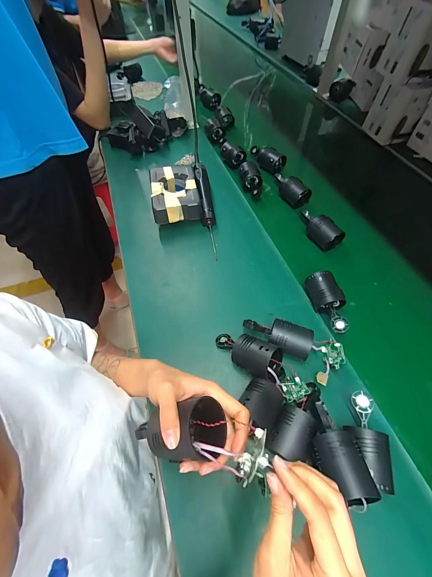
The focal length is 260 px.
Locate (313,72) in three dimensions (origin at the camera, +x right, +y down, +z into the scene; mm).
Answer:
(420, -939, 1078)

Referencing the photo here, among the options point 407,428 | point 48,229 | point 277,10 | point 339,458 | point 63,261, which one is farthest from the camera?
point 277,10

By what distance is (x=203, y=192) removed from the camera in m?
0.65

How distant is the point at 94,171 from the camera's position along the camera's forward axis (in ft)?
3.65

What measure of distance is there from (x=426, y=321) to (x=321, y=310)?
0.20 meters

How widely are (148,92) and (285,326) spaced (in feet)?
3.86

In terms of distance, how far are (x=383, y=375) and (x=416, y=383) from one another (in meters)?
0.06

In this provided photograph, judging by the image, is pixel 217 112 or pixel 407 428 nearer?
pixel 407 428

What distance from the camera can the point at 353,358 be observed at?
60.1 cm

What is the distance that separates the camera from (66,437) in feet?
0.76

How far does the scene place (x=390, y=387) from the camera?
56.8 centimetres

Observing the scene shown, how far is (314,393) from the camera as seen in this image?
0.40m

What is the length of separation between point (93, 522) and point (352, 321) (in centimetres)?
56.3

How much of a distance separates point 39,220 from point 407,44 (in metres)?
1.10

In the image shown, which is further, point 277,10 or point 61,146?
point 277,10

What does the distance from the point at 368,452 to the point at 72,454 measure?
1.145 feet

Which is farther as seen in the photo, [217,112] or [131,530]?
[217,112]

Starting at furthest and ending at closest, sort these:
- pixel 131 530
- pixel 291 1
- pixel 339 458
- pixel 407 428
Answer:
pixel 291 1
pixel 407 428
pixel 339 458
pixel 131 530

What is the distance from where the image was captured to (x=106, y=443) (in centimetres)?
26.3

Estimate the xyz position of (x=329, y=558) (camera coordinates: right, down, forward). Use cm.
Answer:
(7.5, 17.8, 18.6)

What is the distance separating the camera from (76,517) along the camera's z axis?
0.21 metres

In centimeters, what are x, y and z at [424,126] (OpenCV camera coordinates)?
(60.9, -47.8, 75.3)

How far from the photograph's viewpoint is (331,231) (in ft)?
1.88
